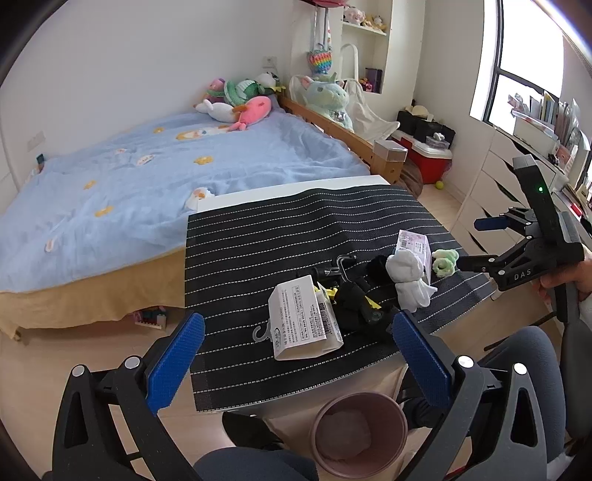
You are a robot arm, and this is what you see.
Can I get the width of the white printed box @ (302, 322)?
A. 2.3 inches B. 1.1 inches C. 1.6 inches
A

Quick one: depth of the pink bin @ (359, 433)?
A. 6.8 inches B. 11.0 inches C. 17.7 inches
C

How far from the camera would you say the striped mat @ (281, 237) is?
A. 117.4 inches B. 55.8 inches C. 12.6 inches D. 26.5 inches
C

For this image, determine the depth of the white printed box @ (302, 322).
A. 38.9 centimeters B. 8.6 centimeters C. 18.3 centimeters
C

